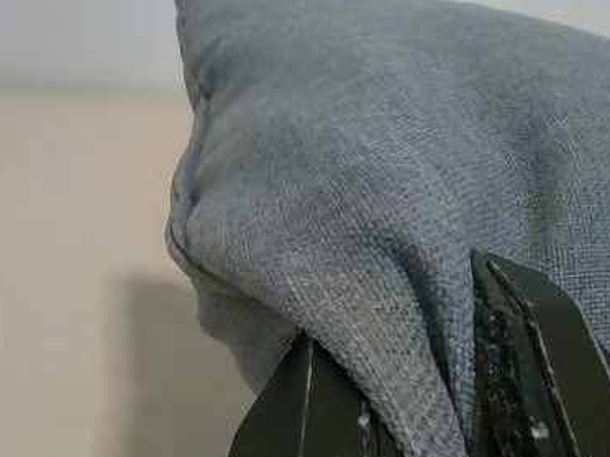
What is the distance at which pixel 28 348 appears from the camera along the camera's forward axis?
19.43 inches

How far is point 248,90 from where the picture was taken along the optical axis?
0.164 metres

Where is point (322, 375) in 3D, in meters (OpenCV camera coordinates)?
(0.002, 0.016, 0.073)

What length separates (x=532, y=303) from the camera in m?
0.078

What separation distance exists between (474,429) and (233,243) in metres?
0.048

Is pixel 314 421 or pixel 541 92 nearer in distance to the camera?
pixel 314 421

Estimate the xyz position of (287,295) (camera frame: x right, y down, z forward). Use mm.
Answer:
(-2, 8, 84)

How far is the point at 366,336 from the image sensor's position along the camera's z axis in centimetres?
7.4

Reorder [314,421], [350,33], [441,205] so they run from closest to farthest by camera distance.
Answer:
1. [314,421]
2. [441,205]
3. [350,33]

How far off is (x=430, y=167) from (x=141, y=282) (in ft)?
1.580

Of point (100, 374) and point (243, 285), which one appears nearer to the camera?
point (243, 285)

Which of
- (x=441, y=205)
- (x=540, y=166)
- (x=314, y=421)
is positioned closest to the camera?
(x=314, y=421)

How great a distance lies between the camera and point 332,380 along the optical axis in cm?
7.2

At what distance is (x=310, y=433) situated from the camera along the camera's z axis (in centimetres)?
6.6

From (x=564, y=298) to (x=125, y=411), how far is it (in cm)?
41.8

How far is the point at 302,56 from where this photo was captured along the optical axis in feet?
0.545

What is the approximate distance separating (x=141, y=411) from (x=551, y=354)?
0.420 m

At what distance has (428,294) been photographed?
0.265ft

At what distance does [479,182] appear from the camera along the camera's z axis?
111mm

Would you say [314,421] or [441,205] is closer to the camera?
[314,421]

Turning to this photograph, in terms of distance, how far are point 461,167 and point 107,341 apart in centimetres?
43.6

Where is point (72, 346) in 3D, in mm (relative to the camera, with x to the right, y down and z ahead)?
(-166, 85, 498)

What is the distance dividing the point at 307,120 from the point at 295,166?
0.018 meters
